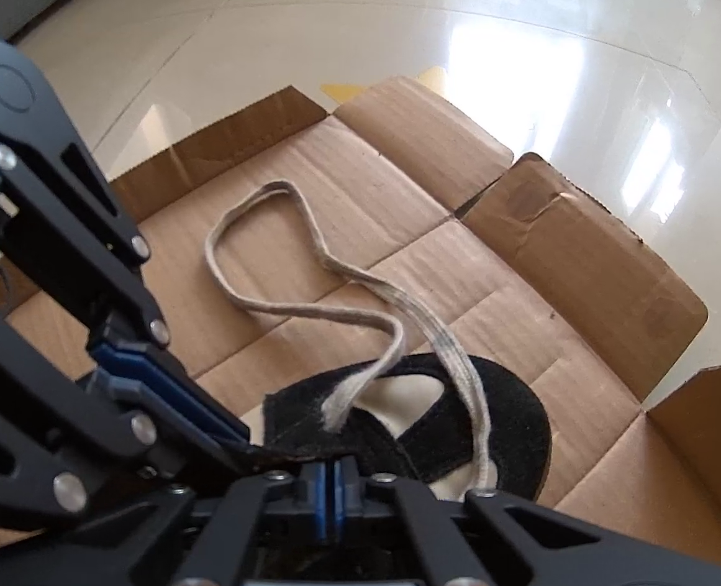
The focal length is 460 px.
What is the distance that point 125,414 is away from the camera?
0.287ft

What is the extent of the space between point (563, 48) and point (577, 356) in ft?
1.24

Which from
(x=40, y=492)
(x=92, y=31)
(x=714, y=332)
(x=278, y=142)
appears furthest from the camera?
(x=92, y=31)

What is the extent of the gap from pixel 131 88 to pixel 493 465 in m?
0.45

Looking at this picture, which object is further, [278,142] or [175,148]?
[278,142]

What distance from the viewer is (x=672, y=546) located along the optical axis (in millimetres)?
160

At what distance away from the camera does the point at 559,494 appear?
0.18m

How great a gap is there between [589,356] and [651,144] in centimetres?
23.9

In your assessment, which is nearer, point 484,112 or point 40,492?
point 40,492

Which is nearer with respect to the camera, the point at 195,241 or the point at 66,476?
the point at 66,476

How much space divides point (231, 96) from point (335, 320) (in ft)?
0.81

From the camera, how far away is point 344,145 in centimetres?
30.3

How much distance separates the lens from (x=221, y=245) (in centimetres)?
26.1

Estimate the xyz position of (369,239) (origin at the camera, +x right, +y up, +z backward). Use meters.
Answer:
(0.005, 0.030, -0.259)

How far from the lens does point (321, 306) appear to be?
0.23 metres

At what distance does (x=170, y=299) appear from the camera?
0.24 m

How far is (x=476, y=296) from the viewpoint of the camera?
0.24 metres

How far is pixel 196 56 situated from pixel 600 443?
47.8 cm

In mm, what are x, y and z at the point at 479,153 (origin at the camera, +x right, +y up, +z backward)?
(76, 90, -281)

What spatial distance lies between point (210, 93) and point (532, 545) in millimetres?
406

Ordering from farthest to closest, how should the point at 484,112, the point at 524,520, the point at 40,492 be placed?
1. the point at 484,112
2. the point at 524,520
3. the point at 40,492

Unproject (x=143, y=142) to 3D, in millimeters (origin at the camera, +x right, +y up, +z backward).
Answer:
(-173, 126, -333)

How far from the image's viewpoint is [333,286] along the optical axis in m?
0.24
